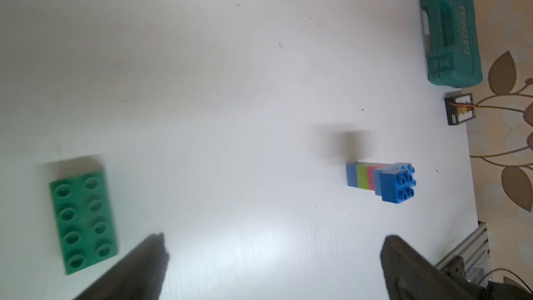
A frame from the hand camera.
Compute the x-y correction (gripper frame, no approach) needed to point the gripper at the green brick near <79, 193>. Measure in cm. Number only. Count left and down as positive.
+14.5, +3.3

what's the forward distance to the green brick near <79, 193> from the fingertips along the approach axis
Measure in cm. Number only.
6.2

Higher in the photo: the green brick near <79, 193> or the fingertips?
the green brick near <79, 193>

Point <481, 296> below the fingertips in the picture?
yes

